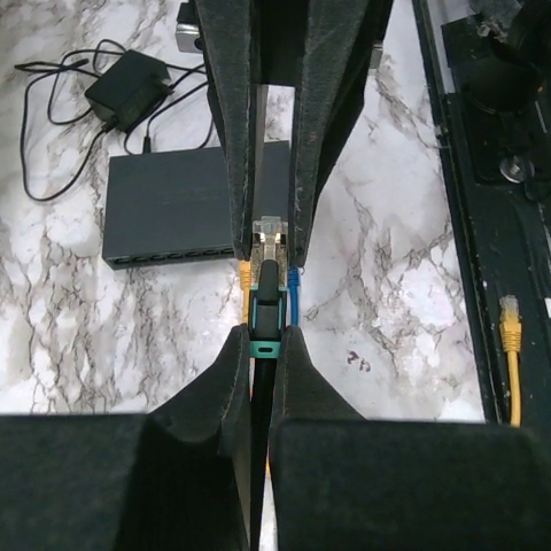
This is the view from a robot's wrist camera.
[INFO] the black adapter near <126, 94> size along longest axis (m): 0.080
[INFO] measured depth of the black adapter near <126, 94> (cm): 41.2
